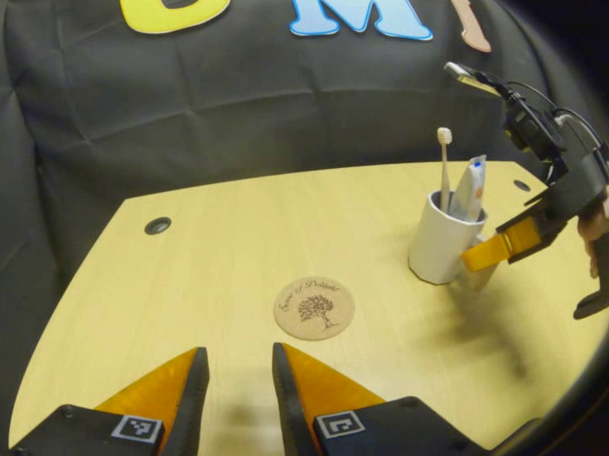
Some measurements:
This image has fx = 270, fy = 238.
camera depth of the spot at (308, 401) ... 8.5 cm
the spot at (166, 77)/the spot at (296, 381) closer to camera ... The spot at (296, 381)
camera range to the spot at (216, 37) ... 48.7 cm
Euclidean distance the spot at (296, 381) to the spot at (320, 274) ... 22.8 cm
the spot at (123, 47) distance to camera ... 43.2 cm
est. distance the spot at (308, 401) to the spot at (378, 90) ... 74.2 cm
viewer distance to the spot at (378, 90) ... 60.5 cm
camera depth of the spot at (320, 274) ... 32.9 cm
